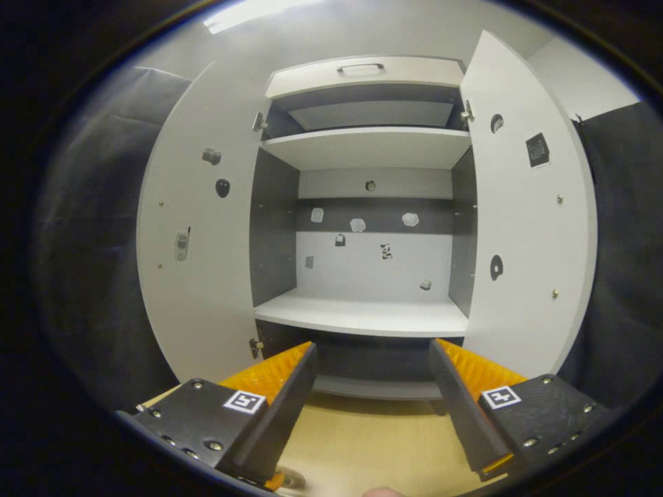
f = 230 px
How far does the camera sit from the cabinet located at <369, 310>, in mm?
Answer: Estimated at 527 mm.
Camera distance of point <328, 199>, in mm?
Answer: Around 671 mm.
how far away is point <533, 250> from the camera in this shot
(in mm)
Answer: Looks like 159 mm.
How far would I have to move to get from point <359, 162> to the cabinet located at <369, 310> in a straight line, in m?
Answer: That's roughly 0.459 m.
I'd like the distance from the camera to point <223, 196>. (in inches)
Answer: About 14.5 in from the camera.
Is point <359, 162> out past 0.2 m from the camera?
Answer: Yes
